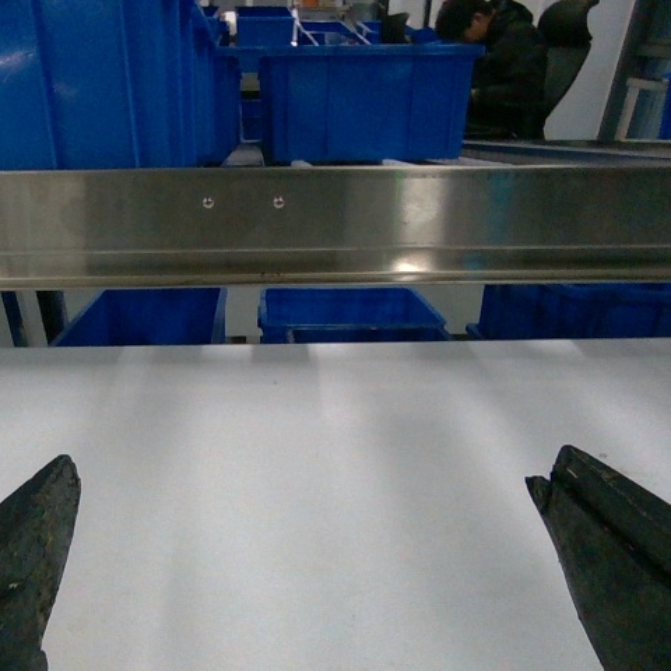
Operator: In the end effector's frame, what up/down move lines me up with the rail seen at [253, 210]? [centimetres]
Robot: down 6.6 centimeters
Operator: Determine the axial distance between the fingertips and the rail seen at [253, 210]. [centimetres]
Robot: 38.1 centimeters
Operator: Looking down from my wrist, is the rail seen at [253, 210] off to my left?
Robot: yes
